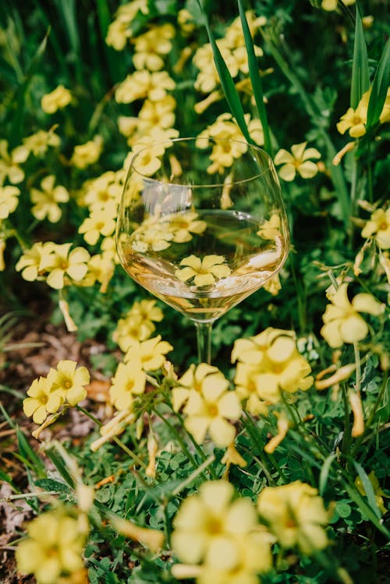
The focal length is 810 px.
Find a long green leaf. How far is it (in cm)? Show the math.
Location: (359, 64)
Edges: (354, 109), (358, 7)
Size in pixels = √((358 − 354)² + (109 − 7)²) = 102 px
True size ≈ 6.8 cm
Depth = focal length × true size / size in pixels = 810 × 6.8 / 102 = 54.0 cm
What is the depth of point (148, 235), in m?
0.520
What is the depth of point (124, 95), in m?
0.672
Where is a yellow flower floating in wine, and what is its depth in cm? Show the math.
Location: (203, 269)
Edges: (175, 272), (229, 268)
Size in pixels = √((229 − 175)² + (272 − 268)²) = 54 px
True size ≈ 3.4 cm
Depth = focal length × true size / size in pixels = 810 × 3.4 / 54 = 51.0 cm
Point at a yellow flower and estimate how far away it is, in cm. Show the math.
Location: (221, 532)
Edges: (183, 502), (267, 569)
Size in pixels = √((267 − 183)² + (569 − 502)²) = 107 px
True size ≈ 4.6 cm
Depth = focal length × true size / size in pixels = 810 × 4.6 / 107 = 34.8 cm
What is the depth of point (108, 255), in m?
0.574
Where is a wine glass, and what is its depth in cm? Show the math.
Location: (202, 226)
Edges: (199, 136), (207, 362)
Size in pixels = √((207 − 199)² + (362 − 136)²) = 226 px
True size ≈ 14.3 cm
Depth = focal length × true size / size in pixels = 810 × 14.3 / 226 = 51.3 cm
